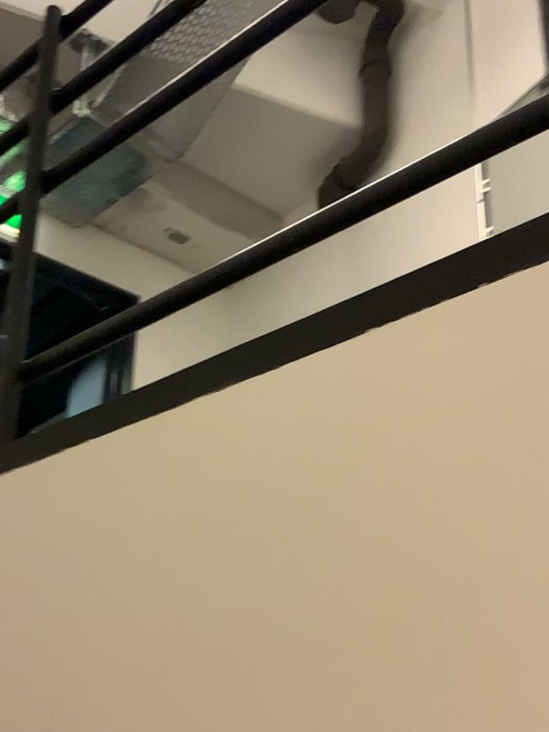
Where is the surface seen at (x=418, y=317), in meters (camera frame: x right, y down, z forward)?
(0.14, -0.05, 0.99)

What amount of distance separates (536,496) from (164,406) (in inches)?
20.6

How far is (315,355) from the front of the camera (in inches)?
42.7

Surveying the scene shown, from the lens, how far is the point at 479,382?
0.91 meters

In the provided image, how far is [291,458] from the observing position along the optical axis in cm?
104

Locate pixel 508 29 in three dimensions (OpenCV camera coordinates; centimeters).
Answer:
(97, -139, 432)

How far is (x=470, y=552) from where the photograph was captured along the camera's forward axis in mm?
854

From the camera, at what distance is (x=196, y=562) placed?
1.08m

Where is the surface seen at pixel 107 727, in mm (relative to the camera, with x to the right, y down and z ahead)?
(-180, 391, 1068)

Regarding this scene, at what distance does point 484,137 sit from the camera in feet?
3.35

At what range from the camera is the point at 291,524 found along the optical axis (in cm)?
101

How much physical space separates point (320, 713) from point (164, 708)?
0.67 ft

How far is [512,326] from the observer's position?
0.91 metres

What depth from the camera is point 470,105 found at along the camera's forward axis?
4482mm
